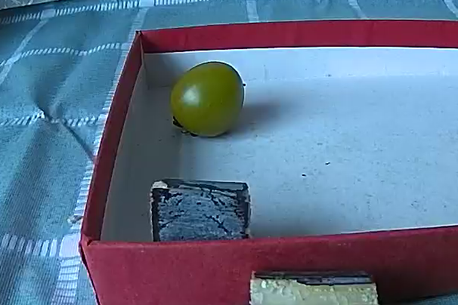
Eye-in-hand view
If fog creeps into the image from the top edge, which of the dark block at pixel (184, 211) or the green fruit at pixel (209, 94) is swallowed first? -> The green fruit.
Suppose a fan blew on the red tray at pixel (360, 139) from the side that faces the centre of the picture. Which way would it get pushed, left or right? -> Right.
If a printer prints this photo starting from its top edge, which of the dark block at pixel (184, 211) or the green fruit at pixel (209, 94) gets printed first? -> The green fruit.
